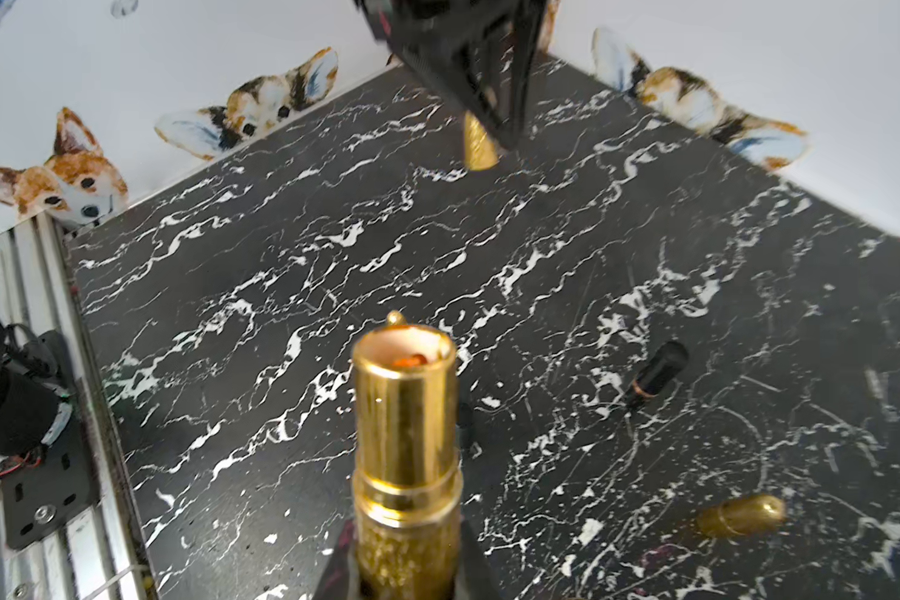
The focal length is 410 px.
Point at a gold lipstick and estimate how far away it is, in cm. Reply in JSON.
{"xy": [409, 481], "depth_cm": 6.5}
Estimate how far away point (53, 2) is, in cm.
45.0
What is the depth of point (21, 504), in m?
0.346
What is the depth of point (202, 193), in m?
0.541
